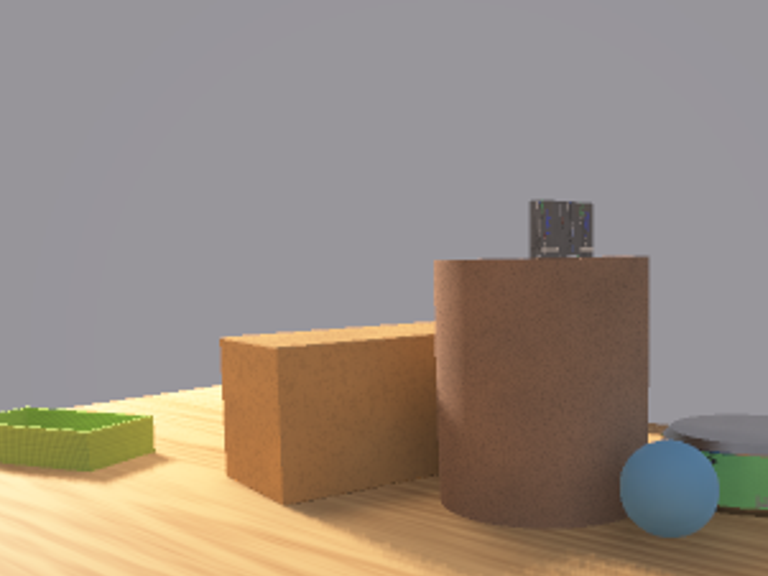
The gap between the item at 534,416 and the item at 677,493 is 0.7 cm.
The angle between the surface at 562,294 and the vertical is 0°.
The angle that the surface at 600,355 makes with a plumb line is 0°.
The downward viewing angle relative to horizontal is 2°.
